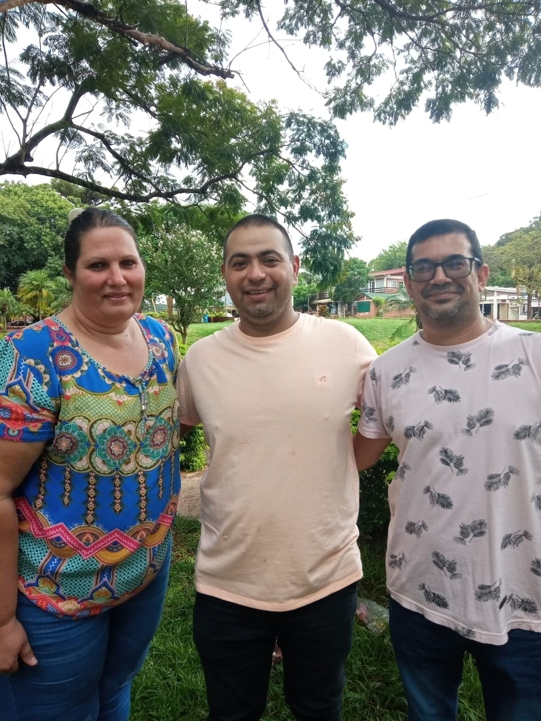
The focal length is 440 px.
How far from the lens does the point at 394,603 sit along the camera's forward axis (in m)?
1.74

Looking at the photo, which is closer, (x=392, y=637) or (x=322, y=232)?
(x=392, y=637)

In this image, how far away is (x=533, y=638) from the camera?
4.81 ft

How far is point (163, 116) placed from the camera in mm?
6223

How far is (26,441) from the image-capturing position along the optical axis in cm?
142

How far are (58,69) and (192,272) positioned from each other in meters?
11.4

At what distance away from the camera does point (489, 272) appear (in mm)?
1681

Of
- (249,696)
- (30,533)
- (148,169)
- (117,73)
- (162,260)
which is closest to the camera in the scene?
(30,533)

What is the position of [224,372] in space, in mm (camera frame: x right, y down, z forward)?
(-189, 49, 1844)

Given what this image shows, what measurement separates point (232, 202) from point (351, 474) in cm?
583

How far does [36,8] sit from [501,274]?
1621 inches

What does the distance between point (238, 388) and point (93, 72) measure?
618 cm

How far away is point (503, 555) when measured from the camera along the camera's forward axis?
150 centimetres

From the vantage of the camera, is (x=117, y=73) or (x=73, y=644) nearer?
(x=73, y=644)

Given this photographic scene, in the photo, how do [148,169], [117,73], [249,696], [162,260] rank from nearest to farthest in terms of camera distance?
1. [249,696]
2. [117,73]
3. [148,169]
4. [162,260]

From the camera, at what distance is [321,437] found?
1742 millimetres

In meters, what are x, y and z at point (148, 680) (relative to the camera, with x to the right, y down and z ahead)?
(-0.72, 1.90, 2.64)

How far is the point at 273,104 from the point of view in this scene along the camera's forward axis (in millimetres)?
6895

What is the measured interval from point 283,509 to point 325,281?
5755mm

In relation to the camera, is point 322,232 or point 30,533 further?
point 322,232

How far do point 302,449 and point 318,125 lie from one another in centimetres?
630

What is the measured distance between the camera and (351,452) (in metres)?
1.91

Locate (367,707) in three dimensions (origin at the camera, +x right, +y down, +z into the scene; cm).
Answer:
(52, 187, 239)
